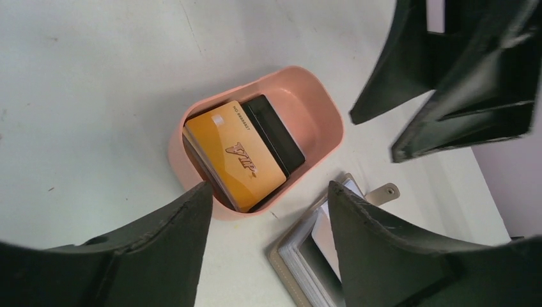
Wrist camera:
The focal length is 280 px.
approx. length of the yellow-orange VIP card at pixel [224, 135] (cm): 8.5
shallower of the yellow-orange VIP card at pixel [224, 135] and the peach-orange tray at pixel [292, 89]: yellow-orange VIP card
